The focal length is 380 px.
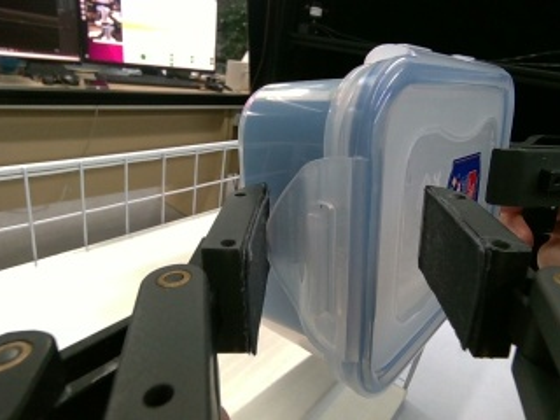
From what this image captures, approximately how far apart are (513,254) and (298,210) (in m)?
0.054

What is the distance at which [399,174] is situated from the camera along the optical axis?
4.02 inches

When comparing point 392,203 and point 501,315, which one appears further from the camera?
point 392,203

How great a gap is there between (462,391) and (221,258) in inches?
17.34

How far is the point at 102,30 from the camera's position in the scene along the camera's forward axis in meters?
1.931

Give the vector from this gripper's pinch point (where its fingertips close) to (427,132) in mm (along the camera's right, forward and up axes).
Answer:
(29, 6, 27)

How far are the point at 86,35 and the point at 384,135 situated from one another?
2226mm

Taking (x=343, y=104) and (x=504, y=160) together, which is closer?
(x=343, y=104)

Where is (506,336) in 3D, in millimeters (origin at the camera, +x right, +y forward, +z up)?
(45, 72, -25)

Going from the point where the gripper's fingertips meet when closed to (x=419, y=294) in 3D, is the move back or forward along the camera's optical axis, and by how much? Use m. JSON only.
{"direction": "forward", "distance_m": 0.029}

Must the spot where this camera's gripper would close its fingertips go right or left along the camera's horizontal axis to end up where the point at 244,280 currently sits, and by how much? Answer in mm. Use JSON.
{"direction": "left", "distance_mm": 25}

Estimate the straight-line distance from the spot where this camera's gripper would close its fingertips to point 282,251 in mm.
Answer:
21

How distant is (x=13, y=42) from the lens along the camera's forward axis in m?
1.831

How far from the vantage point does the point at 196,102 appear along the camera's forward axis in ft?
4.768

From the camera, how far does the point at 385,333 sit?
4.38 inches

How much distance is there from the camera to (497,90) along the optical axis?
16.2 centimetres

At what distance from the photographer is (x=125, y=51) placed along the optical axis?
2.010m

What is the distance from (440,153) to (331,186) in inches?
2.32

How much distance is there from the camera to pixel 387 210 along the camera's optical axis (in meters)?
0.098

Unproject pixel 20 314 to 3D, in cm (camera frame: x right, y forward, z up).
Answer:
(-11.6, 17.8, -4.7)

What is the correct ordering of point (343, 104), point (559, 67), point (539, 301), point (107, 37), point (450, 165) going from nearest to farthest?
point (539, 301), point (343, 104), point (450, 165), point (559, 67), point (107, 37)

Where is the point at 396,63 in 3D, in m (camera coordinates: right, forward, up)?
(0.030, 0.095, 0.037)

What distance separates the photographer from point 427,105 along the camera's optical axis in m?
0.111

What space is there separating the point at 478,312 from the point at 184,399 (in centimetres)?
5.5

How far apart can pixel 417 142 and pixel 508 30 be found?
1.130m

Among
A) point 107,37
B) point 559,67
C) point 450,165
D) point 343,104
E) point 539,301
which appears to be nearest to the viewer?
point 539,301

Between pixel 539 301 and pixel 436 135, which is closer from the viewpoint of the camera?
pixel 539 301
